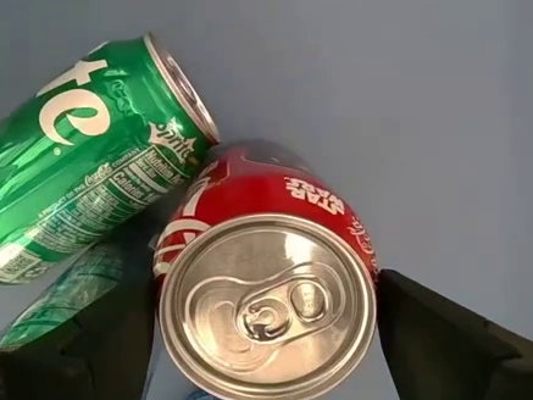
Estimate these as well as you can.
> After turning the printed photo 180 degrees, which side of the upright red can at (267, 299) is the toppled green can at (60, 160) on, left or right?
right
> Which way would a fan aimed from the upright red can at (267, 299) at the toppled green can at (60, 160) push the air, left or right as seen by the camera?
left
